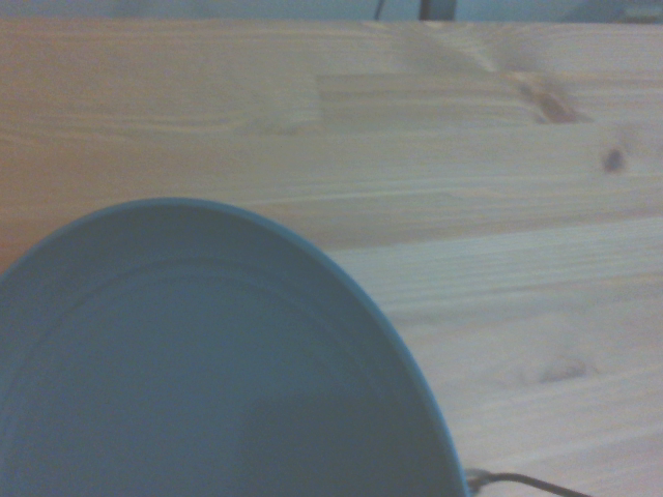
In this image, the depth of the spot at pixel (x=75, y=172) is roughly 0.356 meters.
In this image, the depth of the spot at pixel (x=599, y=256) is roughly 0.442 meters.
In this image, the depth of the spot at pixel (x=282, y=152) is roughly 0.394 meters.
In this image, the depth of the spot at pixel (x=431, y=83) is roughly 0.440 meters.
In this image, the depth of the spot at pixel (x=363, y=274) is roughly 0.388 meters.
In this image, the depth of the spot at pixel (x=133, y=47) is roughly 0.384 meters.
